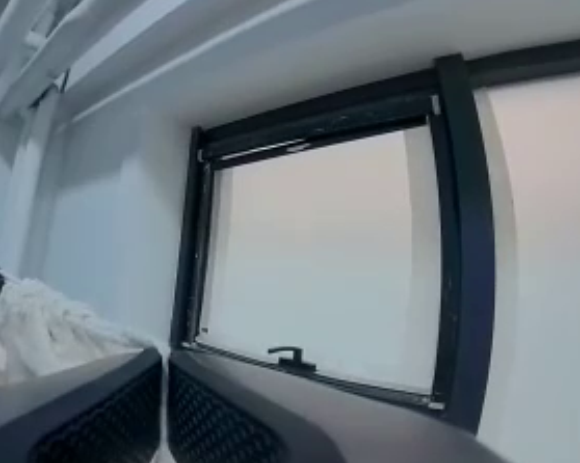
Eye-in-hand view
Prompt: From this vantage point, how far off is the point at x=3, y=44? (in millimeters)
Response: 732 mm

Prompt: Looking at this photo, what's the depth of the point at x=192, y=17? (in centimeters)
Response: 87.7 cm

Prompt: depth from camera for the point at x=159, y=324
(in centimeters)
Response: 105.8 cm

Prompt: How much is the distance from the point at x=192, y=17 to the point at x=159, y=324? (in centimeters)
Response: 109.8 cm

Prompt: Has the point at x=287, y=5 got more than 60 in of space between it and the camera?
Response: nope

